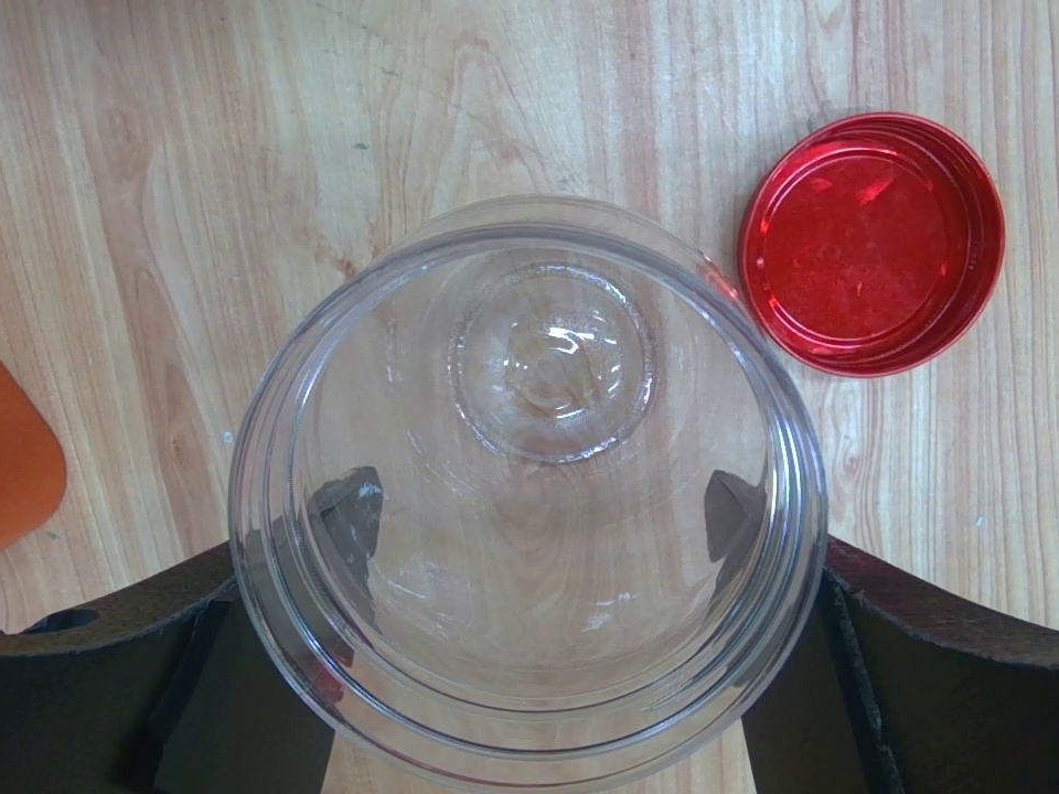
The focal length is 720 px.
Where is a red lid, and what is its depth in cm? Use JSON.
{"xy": [872, 240], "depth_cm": 18.8}
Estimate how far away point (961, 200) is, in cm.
18.2
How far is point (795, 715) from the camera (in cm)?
9.7
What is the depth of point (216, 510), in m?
0.211
